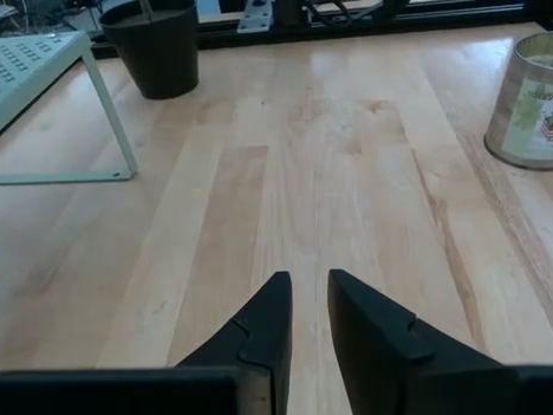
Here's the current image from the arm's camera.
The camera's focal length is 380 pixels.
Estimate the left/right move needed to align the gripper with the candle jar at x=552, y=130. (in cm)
right 21.4 centimeters

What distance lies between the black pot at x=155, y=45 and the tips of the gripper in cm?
43.7 centimeters

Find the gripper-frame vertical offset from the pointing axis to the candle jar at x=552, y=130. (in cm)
up 1.7 centimeters

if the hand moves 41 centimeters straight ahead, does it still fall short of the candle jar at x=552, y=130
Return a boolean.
false

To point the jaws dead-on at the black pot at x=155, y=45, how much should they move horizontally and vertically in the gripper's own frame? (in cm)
left 14.9 centimeters / up 9.3 centimeters

